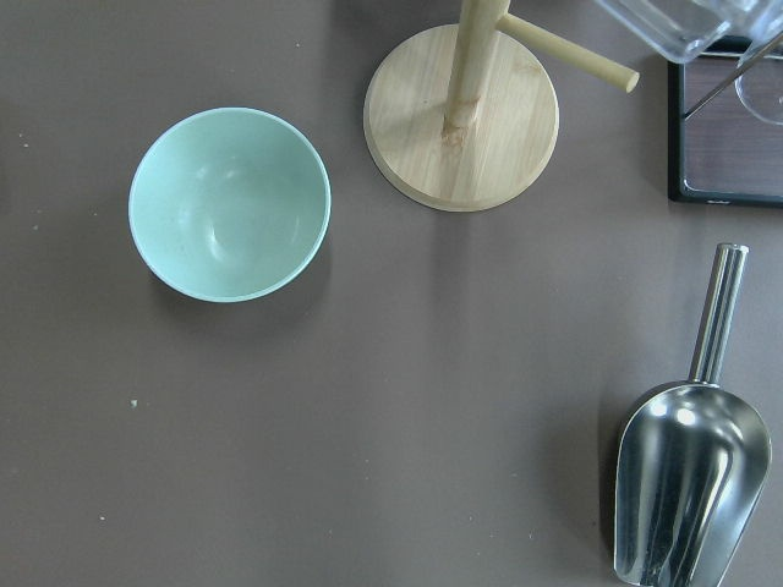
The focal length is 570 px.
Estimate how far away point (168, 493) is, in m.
0.404
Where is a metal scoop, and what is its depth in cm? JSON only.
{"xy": [694, 445], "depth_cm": 37.4}
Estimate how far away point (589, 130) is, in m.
0.441
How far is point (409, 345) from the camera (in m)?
0.418
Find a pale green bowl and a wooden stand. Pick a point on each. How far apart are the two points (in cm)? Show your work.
Pale green bowl: pixel (229, 204), depth ≈ 42.0 cm
Wooden stand: pixel (463, 121), depth ≈ 41.9 cm
Difference across the image ≈ 18.4 cm
Depth difference = 42.0 - 41.9 = 0.1 cm
Total distance = √(difference across the image² + depth difference²) = √(18.4² + 0.1²) = 18.4 cm
